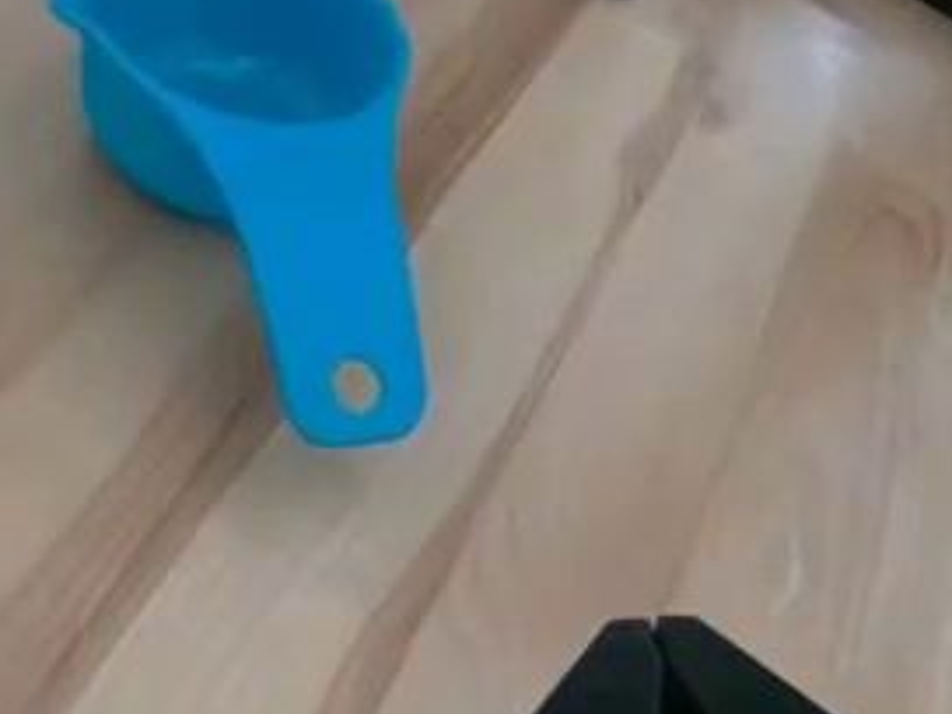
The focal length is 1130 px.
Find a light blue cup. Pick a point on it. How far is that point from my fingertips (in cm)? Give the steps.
Where the fingertips would meet: at (648, 661), depth ≈ 10.9 cm
Light blue cup: at (246, 54), depth ≈ 27.4 cm
Ahead = object depth − fingertip depth = 27.4 − 10.9 = 16.5 cm
Right of the fingertips ≈ -8.1 cm
Down from the fingertips ≈ -11.9 cm
Straight-line distance = √(ahead² + right² + down²) = √(16.5² + (-8.1)² + (-11.9)²) = 21.9 cm
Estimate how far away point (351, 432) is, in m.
0.212
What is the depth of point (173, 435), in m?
0.225
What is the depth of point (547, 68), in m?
0.337
